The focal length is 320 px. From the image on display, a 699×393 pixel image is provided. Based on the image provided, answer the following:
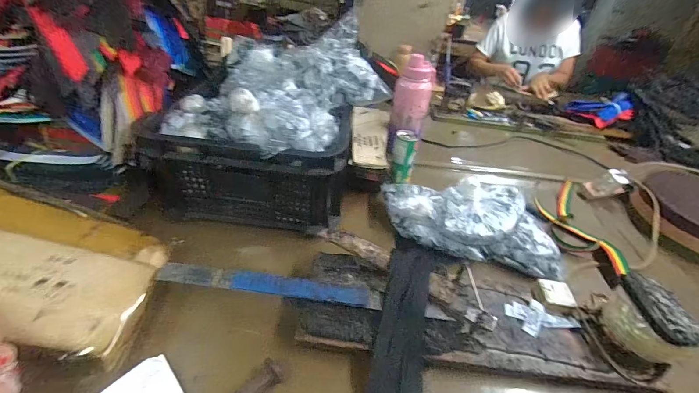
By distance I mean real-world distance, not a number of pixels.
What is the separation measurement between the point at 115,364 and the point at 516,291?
0.57 meters

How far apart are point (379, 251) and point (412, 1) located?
1.21 meters

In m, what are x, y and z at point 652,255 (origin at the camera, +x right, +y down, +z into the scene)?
(0.597, 0.115, 0.628)

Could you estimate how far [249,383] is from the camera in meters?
0.40

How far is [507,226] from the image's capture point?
55.8cm

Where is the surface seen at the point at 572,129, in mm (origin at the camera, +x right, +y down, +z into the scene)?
(717, -216, 1022)

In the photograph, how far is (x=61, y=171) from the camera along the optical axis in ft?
1.73

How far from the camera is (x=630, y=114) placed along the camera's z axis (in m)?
1.02

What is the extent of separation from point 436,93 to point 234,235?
0.90m

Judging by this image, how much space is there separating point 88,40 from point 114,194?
0.25m

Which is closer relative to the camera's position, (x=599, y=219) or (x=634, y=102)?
(x=599, y=219)

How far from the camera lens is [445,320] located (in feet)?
1.43

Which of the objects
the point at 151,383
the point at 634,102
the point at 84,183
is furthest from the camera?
the point at 634,102

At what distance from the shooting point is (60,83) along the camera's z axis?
510mm

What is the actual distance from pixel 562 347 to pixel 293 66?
0.67 metres

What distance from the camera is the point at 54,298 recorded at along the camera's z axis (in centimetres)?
40.1

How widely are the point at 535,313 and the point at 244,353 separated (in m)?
0.43

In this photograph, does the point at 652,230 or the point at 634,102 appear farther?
the point at 634,102

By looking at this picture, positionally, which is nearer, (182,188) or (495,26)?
(182,188)

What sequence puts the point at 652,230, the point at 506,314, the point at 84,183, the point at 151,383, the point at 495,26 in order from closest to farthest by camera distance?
the point at 151,383 → the point at 506,314 → the point at 84,183 → the point at 652,230 → the point at 495,26

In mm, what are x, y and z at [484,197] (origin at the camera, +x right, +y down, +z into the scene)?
(251, 2, 592)

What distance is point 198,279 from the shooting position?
0.46 metres

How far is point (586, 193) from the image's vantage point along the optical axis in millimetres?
785
